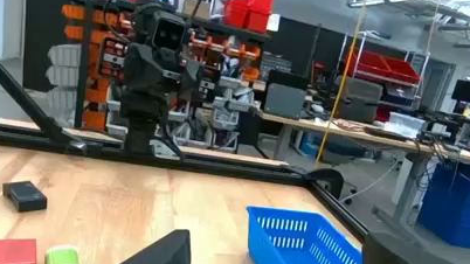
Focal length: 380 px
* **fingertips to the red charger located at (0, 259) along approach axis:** 19.4 centimeters
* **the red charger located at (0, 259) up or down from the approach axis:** down
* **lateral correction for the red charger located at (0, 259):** left
